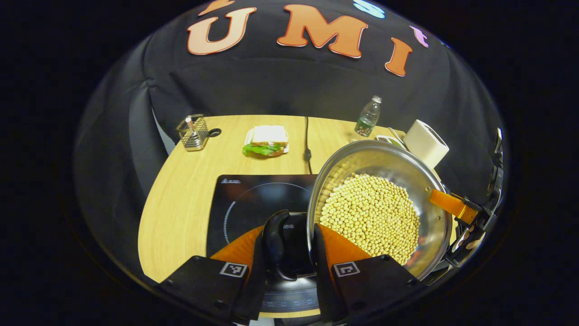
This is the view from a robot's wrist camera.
Range to pixel (335, 93) (cm)?
=> 52.0
Range to the pot at (380, 203) (cm)?
=> 18.5
Range to pixel (378, 260) (cm)?
=> 5.4
Range to pixel (314, 62) (cm)?
=> 41.4
Range to pixel (220, 205) (cm)?
=> 20.3
